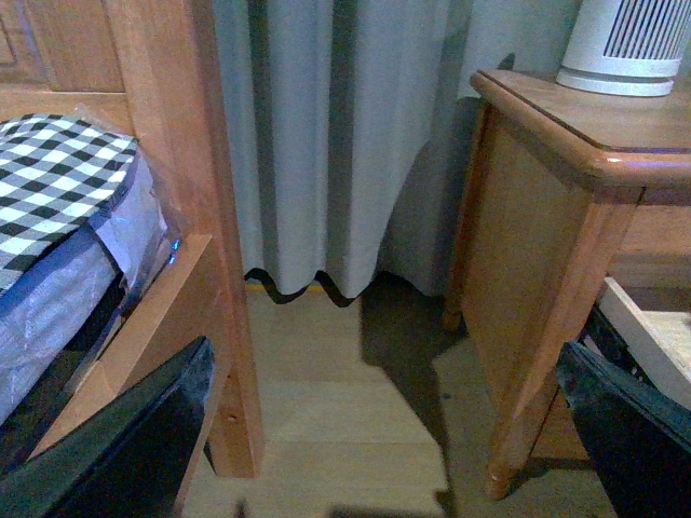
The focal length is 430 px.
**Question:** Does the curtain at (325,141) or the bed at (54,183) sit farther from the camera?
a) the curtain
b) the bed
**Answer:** a

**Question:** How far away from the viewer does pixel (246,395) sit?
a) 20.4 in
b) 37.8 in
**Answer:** a

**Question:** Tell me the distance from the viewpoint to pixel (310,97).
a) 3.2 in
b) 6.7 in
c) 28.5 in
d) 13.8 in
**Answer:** c

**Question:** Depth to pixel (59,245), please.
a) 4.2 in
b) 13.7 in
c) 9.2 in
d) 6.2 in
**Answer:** c

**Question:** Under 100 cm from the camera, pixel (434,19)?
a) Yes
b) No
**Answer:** a

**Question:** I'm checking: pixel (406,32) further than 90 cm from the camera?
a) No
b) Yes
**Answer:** a

